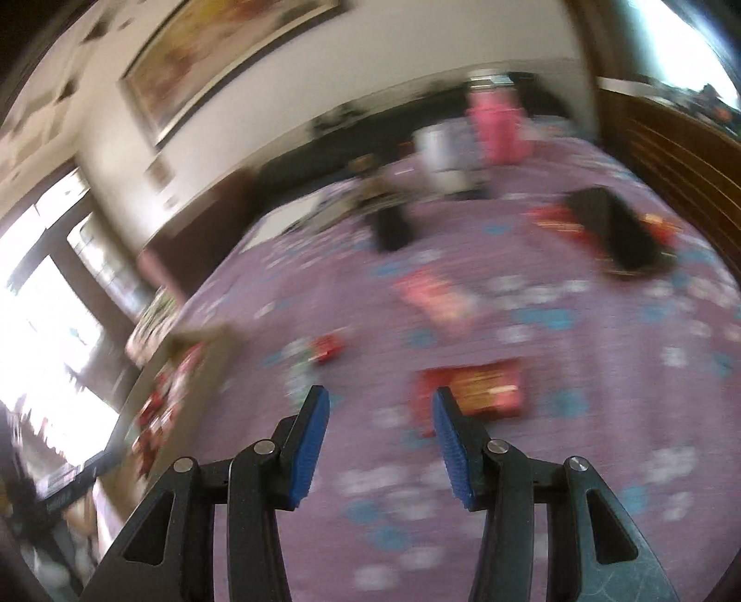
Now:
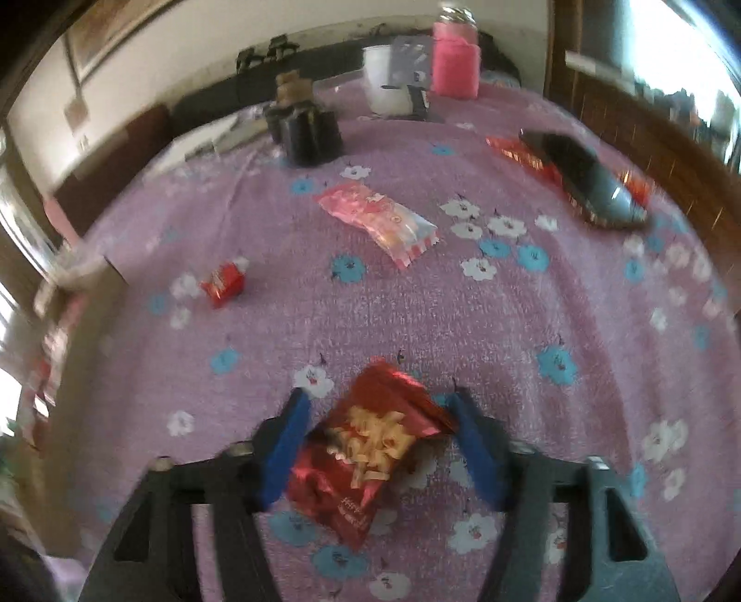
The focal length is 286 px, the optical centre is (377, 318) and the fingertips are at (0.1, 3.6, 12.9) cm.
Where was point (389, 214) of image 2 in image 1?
[451, 295]
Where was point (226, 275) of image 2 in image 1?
[328, 341]
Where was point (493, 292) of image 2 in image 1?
[525, 351]
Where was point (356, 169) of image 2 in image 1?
[426, 253]
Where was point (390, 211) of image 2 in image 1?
[452, 292]
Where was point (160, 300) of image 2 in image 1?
[273, 357]
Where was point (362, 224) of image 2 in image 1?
[432, 304]
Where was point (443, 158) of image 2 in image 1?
[493, 237]
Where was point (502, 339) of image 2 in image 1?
[528, 387]
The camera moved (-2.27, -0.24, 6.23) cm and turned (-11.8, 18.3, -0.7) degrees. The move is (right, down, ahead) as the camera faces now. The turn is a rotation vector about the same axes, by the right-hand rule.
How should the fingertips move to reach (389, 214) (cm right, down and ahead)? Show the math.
Same point in image 1: (451, 295)
Lens distortion: too large to triangulate
Depth by eye ≈ 17.1 cm
Right of the camera ≈ 0.7 cm
Down from the camera ≈ -6.5 cm
From the fingertips = (right, down, depth) - fingertips = (0.7, -6.5, 17.1) - (0.1, 3.6, 12.9) = (0.6, -10.1, 4.2) cm
Between the fingers? no
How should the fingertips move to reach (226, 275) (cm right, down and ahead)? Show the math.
Same point in image 1: (328, 341)
Lens distortion: too large to triangulate
Depth by eye ≈ 17.0 cm
Right of the camera ≈ -10.1 cm
Down from the camera ≈ -2.9 cm
From the fingertips = (right, down, depth) - fingertips = (-10.1, -2.9, 17.0) - (0.1, 3.6, 12.9) = (-10.2, -6.5, 4.1) cm
Between the fingers? no
